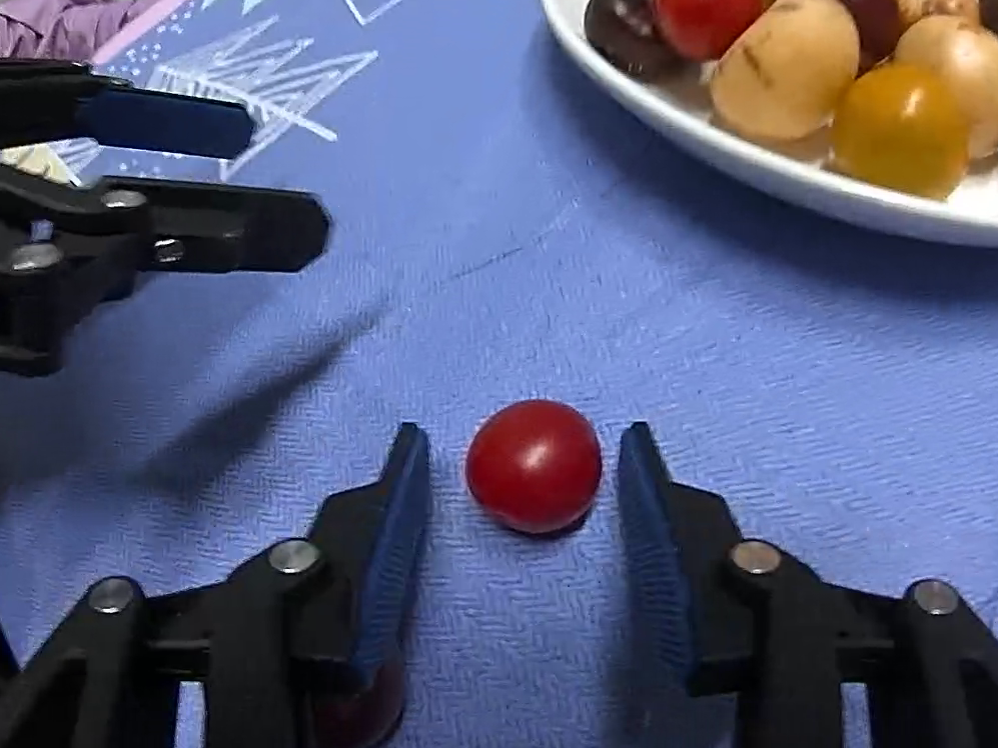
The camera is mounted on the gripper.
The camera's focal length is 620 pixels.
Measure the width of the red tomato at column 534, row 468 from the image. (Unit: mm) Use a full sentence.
The red tomato at column 534, row 468 has a width of 27 mm.
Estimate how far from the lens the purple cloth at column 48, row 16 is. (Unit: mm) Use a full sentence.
The picture puts the purple cloth at column 48, row 16 at a depth of 638 mm.
